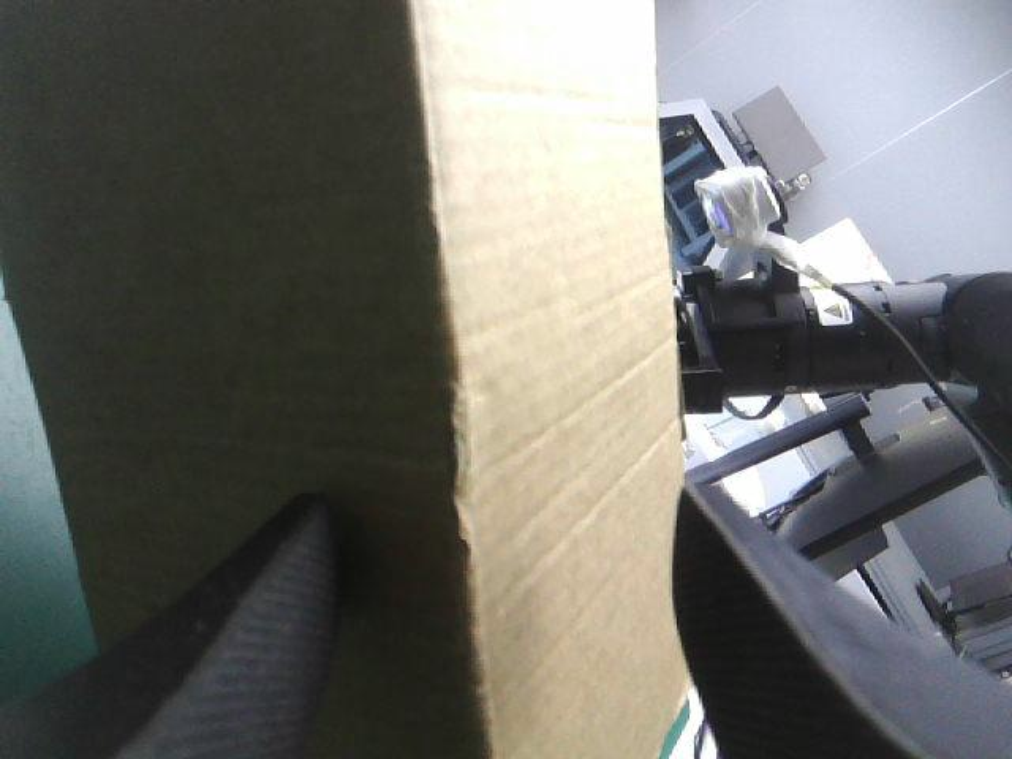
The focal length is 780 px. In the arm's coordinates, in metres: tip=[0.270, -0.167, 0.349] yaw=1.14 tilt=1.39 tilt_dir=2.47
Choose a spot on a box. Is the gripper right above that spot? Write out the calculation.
Box: at (336, 249)
Where the gripper would land: (510, 545)
Offset right in the picture: about -0.048 m
Offset up in the picture: about 0.020 m
Picture right, in the arm's axes = (cos(yaw), sin(yaw)) = (cos(1.14), sin(1.14)) = (0.418, 0.909)
Picture up, in the arm's axes = (-sin(yaw), cos(yaw)) = (-0.909, 0.418)
Move = offset right * picture right + offset up * picture up = -0.048 * (0.418, 0.909) + 0.020 * (-0.909, 0.418) = (-0.038, -0.035) m
Target = tip + move = (0.270, -0.167) + (-0.038, -0.035) = (0.232, -0.202) m
Distance to move = sqrt((-0.038)^2 + (-0.035)^2) = 0.052 m
Lined up (within 0.02 m)? 0.052 >= 0.02, so no
